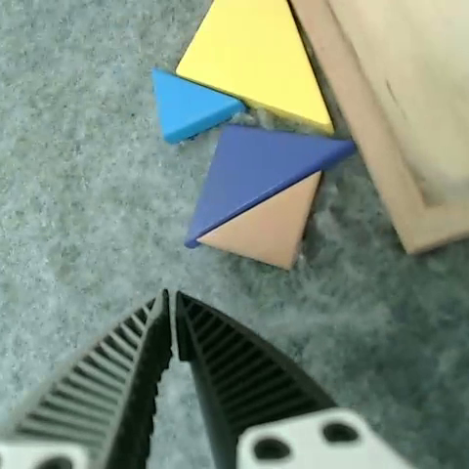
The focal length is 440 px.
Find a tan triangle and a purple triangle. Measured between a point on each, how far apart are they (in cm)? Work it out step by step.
Tan triangle: at (266, 230), depth ≈ 14.8 cm
Purple triangle: at (260, 165), depth ≈ 15.1 cm
Difference in the image plane ≈ 2.2 cm
Depth difference = 15.1 - 14.8 = 0.3 cm
Straight-line distance = sqrt(difference in the image plane^2 + depth difference^2) = sqrt(2.2^2 + 0.3^2) = 2.2 cm
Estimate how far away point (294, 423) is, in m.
0.07
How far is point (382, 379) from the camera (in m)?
0.13
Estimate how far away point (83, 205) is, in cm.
19.4
